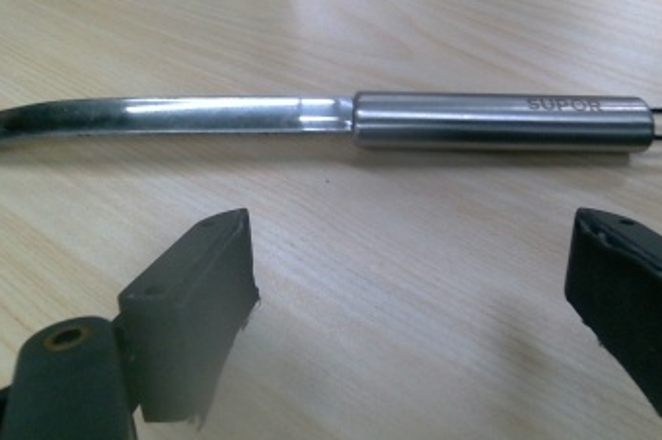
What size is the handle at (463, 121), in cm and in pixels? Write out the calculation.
Real size ≈ 9.9 cm
Edges: (355, 119), (653, 125)
Apparent size = sqrt((653 - 355)^2 + (125 - 119)^2) = 298 px
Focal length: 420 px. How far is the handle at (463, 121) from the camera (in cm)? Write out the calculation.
Depth = focal length * real size / apparent size = 420 * 9.9 / 298 = 14.0 cm
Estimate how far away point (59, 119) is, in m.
0.147
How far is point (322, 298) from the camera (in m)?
0.125
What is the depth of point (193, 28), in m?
0.187
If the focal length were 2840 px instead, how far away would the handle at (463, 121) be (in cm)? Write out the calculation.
Depth = focal length * real size / apparent size = 2840 * 9.9 / 298 = 94.3 cm
